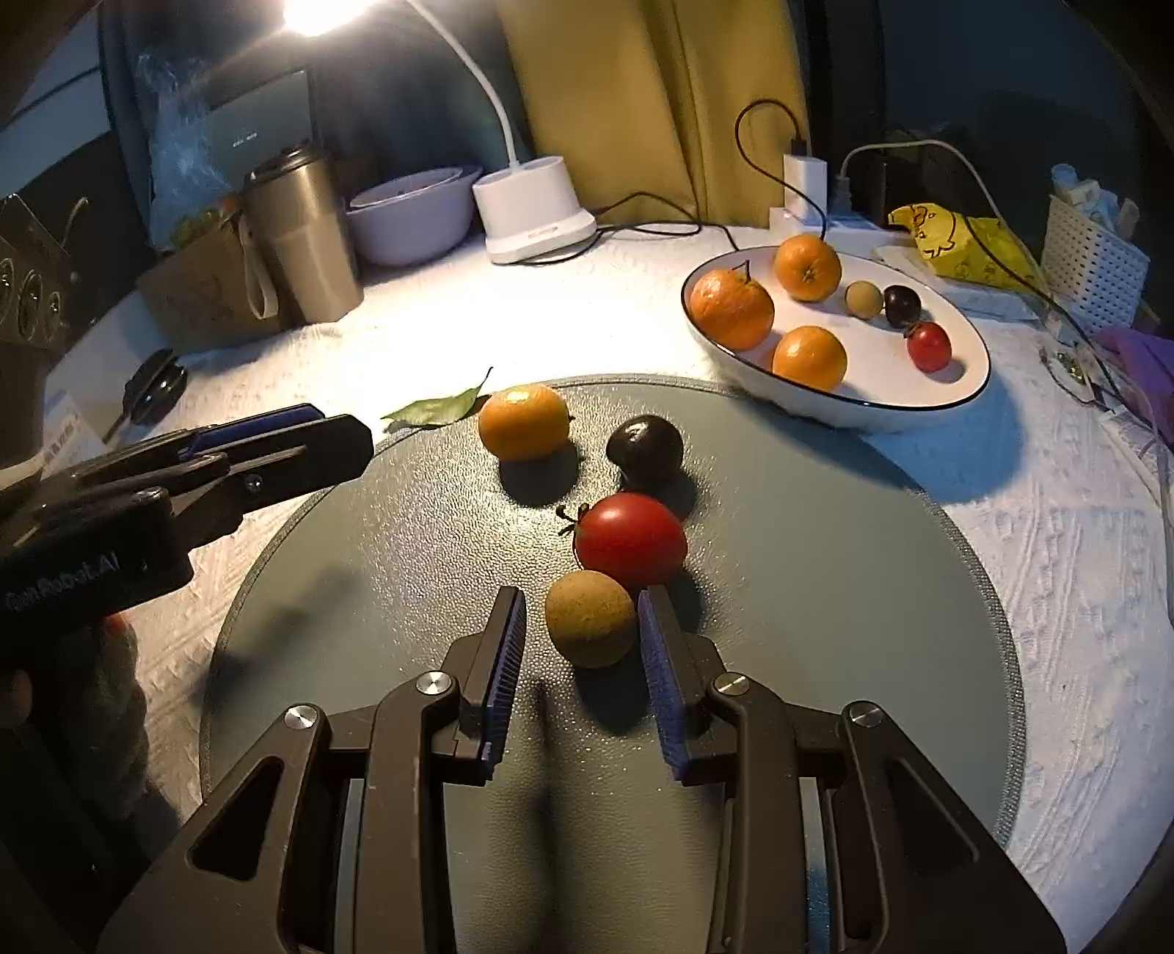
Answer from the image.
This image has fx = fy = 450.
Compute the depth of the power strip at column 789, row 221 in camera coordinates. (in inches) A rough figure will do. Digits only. 12
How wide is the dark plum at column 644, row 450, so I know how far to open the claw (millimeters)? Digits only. 25
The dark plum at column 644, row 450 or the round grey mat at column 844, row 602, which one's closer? round grey mat
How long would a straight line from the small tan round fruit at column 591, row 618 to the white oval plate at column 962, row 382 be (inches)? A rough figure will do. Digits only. 9
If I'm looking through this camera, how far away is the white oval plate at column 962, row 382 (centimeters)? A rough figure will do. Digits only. 17
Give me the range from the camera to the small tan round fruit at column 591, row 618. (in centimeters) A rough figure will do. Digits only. 11
